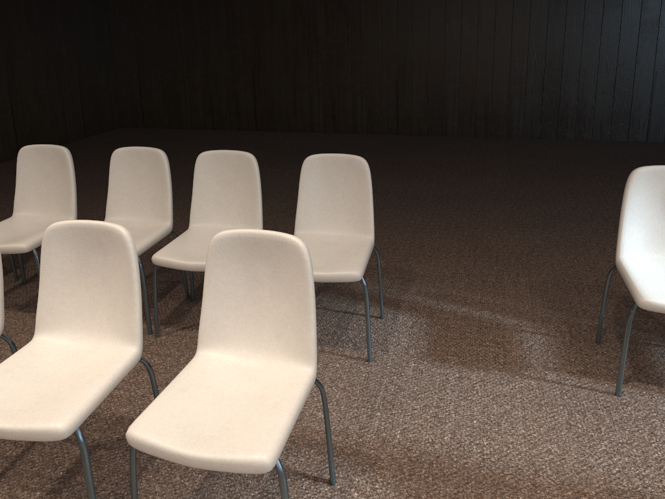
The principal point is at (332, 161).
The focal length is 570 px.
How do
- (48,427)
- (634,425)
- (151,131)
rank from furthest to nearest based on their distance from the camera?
1. (151,131)
2. (634,425)
3. (48,427)

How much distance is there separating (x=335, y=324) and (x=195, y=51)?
6.42 m

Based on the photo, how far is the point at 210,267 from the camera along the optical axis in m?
1.95

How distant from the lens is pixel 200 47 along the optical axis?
8.53 metres

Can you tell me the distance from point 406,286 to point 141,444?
214 cm

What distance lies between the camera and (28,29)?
23.9ft

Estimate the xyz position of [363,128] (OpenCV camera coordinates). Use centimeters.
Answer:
(44, -47, 819)

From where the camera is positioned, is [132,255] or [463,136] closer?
[132,255]

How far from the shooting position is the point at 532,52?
24.2ft

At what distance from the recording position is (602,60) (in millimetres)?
7183

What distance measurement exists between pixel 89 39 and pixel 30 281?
5.64 m

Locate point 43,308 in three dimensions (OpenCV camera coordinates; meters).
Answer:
(-1.06, 0.54, 2.09)

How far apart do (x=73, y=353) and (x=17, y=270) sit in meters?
2.17

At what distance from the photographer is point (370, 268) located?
374 centimetres

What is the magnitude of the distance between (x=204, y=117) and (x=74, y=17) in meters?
2.29

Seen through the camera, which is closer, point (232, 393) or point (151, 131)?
point (232, 393)

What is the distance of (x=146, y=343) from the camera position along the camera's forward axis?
291 centimetres

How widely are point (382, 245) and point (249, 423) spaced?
8.35 feet

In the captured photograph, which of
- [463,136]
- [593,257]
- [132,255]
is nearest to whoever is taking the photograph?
[132,255]

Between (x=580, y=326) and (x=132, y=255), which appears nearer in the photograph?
(x=132, y=255)

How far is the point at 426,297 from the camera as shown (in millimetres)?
3317

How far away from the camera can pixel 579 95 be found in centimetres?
735

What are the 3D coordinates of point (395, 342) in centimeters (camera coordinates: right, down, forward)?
(32, 91, 287)
